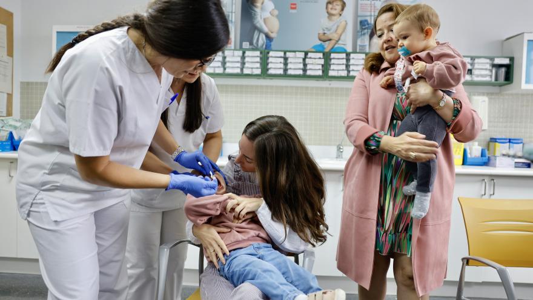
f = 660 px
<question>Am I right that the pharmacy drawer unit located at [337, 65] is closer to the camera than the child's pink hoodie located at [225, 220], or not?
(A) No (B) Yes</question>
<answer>A</answer>
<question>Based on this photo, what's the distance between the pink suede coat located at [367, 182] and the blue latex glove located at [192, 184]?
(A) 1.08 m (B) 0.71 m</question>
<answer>B</answer>
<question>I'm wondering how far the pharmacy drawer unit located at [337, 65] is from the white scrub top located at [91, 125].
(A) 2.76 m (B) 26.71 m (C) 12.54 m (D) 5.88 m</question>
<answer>A</answer>
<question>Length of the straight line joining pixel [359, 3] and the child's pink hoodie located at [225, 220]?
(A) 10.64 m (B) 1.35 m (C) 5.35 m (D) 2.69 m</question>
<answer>D</answer>
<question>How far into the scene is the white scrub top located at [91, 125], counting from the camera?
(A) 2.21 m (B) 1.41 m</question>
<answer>A</answer>
